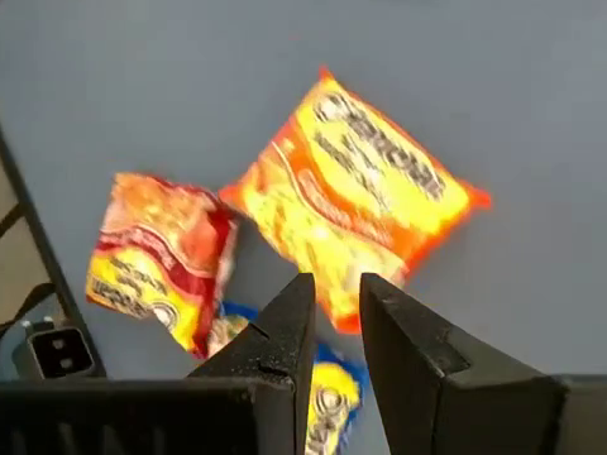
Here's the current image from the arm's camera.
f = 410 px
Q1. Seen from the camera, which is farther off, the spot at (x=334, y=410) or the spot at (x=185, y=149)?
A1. Between the spot at (x=334, y=410) and the spot at (x=185, y=149), the object deeper in the scene is the spot at (x=185, y=149).

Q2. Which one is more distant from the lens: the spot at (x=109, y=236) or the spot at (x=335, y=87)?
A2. Out of the spot at (x=109, y=236) and the spot at (x=335, y=87), the one further from the camera is the spot at (x=109, y=236).

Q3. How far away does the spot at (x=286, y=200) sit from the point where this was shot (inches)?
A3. Relative to the camera, the spot at (x=286, y=200) sits at a depth of 10.0 inches.

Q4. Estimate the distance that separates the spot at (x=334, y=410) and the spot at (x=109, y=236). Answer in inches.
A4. The actual distance between the spot at (x=334, y=410) and the spot at (x=109, y=236) is close to 8.2 inches.

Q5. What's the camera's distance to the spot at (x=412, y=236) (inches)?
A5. The range from the camera to the spot at (x=412, y=236) is 8.8 inches.

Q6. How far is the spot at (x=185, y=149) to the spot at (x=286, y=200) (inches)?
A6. Going straight from the spot at (x=185, y=149) to the spot at (x=286, y=200) covers 4.9 inches.

